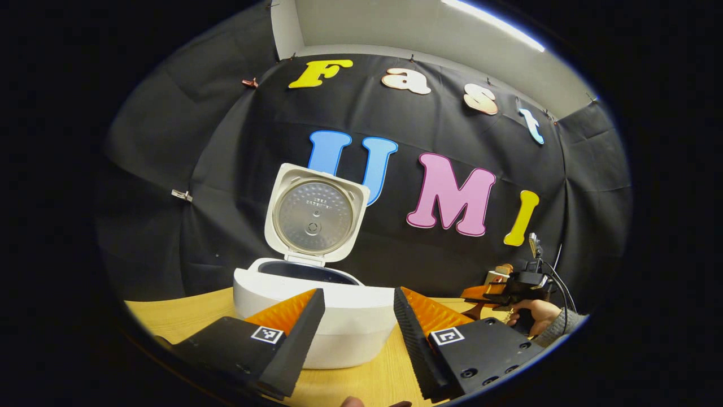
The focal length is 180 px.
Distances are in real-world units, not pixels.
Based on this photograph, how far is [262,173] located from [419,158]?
0.61 meters

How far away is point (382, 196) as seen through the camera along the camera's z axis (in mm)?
630

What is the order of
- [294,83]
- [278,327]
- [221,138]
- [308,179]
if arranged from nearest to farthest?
[278,327], [308,179], [221,138], [294,83]

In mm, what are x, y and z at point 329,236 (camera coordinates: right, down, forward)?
(-80, 77, 440)

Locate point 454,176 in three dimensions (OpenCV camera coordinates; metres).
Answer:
(0.352, -0.142, 0.608)

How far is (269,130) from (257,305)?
77.2 centimetres

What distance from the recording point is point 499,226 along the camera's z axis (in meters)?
0.61

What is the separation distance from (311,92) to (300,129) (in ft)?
0.77

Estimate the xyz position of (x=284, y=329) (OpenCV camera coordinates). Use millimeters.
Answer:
(-43, 78, 74)

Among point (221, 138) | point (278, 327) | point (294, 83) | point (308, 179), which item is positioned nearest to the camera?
point (278, 327)

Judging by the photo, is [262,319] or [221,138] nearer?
[262,319]

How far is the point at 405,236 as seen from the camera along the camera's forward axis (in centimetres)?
63.6

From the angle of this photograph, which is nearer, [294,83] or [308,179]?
[308,179]

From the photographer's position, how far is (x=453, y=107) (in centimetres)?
59.8

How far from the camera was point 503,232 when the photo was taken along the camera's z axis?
606mm

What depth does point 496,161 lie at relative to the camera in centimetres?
59.0

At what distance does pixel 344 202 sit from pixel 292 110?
568 mm

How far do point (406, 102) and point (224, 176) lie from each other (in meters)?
0.84

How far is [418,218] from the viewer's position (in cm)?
62.6

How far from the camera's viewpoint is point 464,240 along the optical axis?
0.63 metres

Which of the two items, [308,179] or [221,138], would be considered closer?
[308,179]

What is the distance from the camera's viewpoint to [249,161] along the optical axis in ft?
2.10
